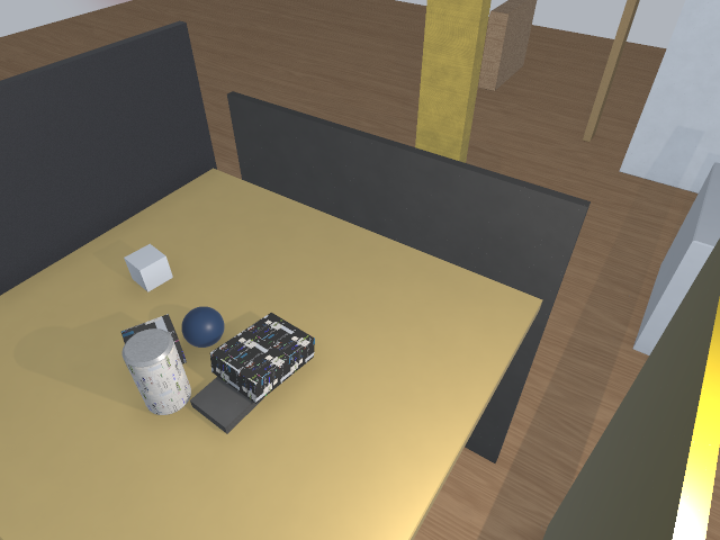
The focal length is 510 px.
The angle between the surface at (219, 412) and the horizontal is 0 degrees.
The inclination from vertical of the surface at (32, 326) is 90 degrees.
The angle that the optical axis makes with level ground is 42 degrees.
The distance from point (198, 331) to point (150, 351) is 12.1 centimetres.
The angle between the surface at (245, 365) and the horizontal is 9 degrees.
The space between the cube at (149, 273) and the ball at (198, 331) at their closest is 14.3 centimetres.
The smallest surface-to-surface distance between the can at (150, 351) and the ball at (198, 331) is 5.0 centimetres.
